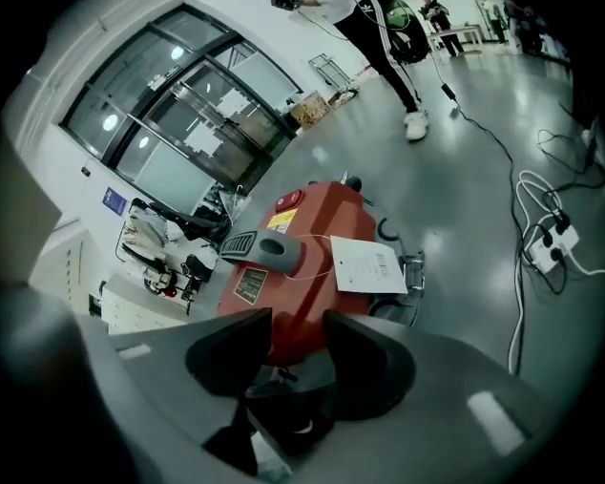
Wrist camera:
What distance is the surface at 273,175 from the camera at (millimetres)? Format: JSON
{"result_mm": 2068}
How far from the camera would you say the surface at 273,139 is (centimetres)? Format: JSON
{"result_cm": 240.3}
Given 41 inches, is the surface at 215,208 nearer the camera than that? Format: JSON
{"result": false}
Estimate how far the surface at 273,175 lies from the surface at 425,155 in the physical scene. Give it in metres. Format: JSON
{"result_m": 1.968}
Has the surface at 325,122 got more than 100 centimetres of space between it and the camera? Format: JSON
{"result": true}
